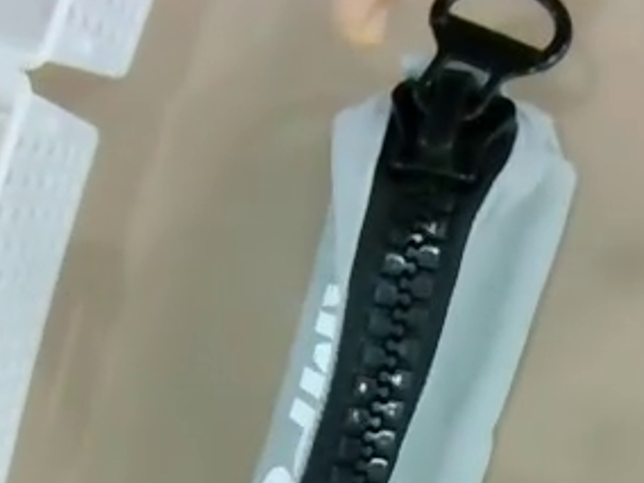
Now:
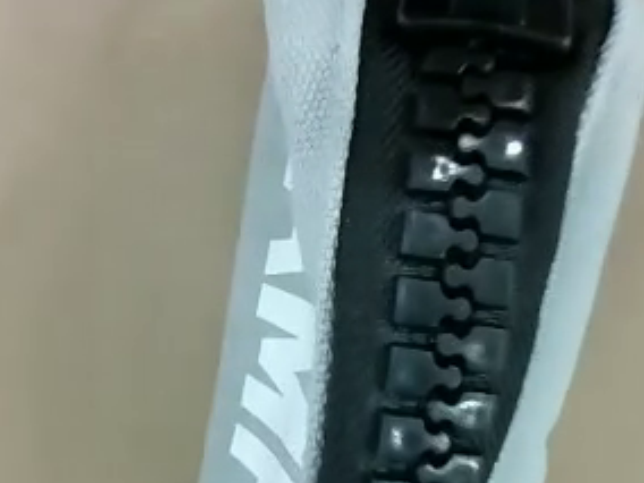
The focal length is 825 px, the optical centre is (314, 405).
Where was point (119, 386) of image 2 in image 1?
[221, 375]
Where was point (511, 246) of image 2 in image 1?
[434, 274]
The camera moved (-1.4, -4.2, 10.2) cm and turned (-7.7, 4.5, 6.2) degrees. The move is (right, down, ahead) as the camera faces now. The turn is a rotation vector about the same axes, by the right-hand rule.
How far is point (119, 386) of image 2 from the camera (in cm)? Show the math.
Same point in image 1: (221, 375)
Lens distortion: small
Corrected for the turn = (221, 375) rotated by (7.7, -4.5, -6.2) degrees = (144, 276)
Disparity in y = 276 − 386 = -110 px
Pixels from centre = 276 − 405 = -129 px
Depth = (focal length × move down − pixels from centre × move ahead) / disparity = (825 × (-4.2) − (-129) × 10.2) / (-110) = (-3465 − (-1315.8)) / (-110) = -2149.2 / (-110) = 19.5 cm
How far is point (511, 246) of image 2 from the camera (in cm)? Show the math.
Same point in image 1: (434, 274)
Lens distortion: too large to triangulate
Depth by eye ≈ 9.4 cm
